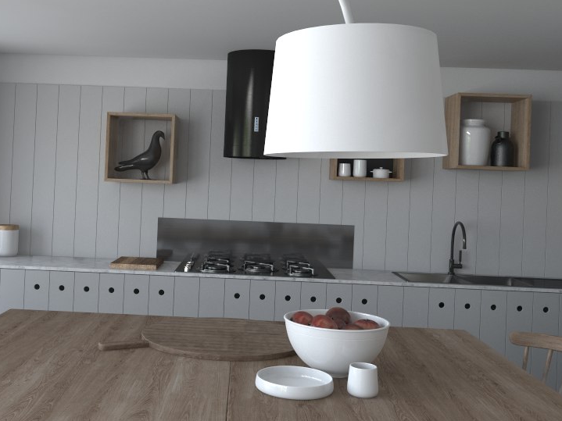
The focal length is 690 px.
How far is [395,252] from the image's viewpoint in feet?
15.8

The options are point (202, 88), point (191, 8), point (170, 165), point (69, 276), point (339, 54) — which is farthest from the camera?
point (202, 88)

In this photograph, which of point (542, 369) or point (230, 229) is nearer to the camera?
point (542, 369)

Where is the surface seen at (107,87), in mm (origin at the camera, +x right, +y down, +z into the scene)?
(-1201, -848, 4660)

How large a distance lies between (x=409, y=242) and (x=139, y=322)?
256cm

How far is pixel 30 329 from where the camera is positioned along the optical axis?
2464 millimetres

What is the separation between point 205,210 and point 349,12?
3.15 meters

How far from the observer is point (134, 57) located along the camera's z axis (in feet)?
15.3

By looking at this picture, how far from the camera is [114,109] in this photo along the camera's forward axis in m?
4.67

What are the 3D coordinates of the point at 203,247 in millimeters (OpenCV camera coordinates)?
(-532, 252, 4741)

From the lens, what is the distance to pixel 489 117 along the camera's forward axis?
15.8ft

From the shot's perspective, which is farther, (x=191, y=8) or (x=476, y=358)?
(x=191, y=8)

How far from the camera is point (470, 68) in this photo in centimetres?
479

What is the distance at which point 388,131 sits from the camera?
154cm

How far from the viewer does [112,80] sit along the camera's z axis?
4.67 meters

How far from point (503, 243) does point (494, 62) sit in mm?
1213

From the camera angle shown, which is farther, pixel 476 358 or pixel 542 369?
pixel 542 369

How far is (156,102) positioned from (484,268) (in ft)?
8.21

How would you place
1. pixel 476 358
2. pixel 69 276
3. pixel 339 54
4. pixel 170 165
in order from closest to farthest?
pixel 339 54 < pixel 476 358 < pixel 69 276 < pixel 170 165

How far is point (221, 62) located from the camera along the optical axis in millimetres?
4705

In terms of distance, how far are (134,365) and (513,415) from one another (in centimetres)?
106

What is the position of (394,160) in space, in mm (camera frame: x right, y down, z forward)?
(761, -341, 4751)

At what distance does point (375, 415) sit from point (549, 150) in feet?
11.7
